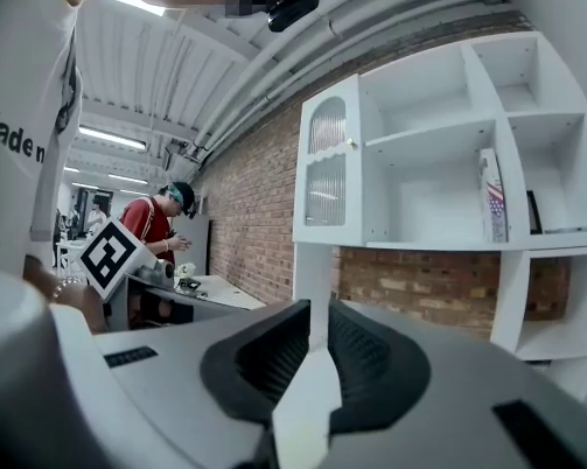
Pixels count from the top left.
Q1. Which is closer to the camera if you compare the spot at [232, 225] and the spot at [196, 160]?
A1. The spot at [232, 225] is nearer.

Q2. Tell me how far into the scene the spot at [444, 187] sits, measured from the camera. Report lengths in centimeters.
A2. 48 centimeters.

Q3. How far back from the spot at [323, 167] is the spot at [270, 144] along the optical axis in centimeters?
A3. About 88 centimeters further away.

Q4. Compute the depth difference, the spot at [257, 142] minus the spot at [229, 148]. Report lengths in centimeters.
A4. That's about -63 centimeters.

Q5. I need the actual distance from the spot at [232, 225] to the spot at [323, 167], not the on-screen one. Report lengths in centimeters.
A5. approx 154 centimeters

